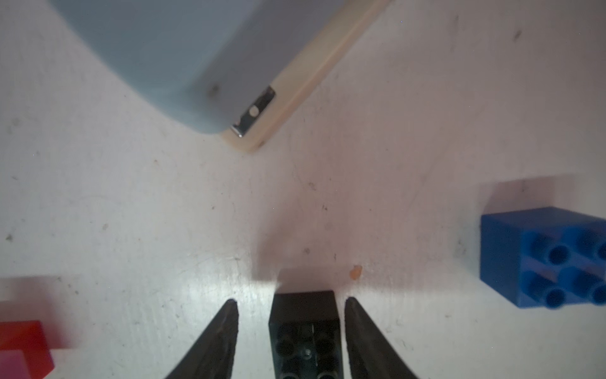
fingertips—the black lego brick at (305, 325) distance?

0.8 cm.

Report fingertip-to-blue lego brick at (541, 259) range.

10.2 cm.

